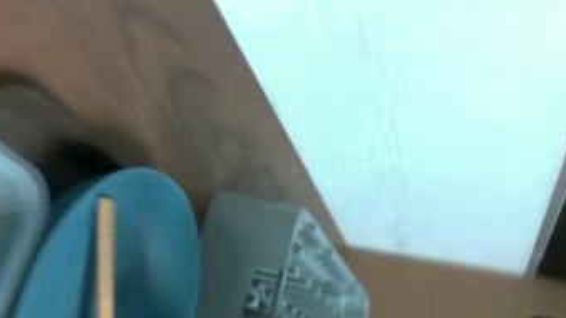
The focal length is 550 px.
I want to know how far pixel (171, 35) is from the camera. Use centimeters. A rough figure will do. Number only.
48
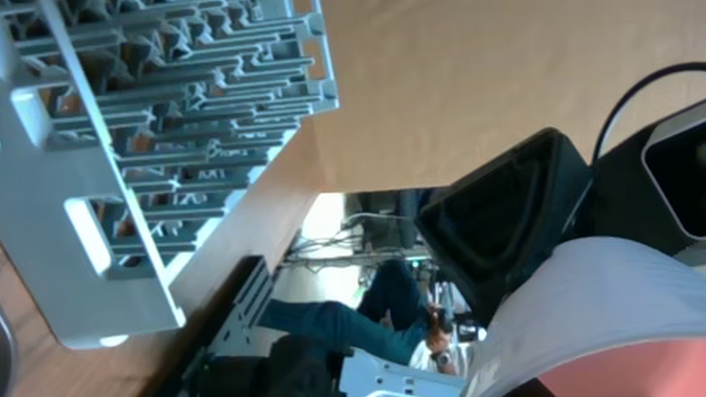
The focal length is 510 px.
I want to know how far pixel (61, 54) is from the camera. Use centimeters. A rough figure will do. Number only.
29
